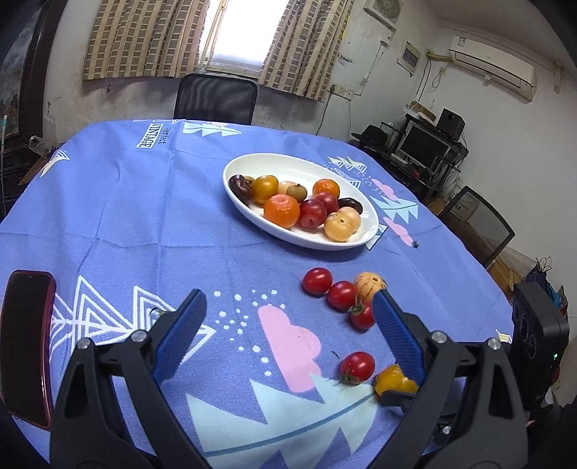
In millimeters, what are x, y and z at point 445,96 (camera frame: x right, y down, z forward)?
(1398, -1181, 1330)

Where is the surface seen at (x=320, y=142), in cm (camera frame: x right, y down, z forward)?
(10.5, -28.2, 68.3)

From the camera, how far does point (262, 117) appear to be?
1358 millimetres

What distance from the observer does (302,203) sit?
294mm

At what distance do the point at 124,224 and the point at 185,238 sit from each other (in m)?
0.080

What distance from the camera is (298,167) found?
434 millimetres

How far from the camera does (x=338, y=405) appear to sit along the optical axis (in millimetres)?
137

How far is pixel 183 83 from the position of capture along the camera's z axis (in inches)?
33.16

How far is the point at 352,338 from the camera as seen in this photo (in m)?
0.199

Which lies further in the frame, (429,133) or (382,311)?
(429,133)

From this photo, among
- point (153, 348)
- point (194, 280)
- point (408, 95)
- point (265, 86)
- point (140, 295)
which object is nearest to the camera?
point (153, 348)

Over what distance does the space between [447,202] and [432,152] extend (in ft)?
1.438

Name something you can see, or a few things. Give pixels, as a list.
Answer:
- phone (27, 343)

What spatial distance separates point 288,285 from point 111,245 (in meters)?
0.200

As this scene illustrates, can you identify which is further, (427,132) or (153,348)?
(427,132)

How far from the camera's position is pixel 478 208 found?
3.963ft

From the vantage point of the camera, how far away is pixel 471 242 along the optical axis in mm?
1087

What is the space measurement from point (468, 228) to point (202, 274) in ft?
5.761
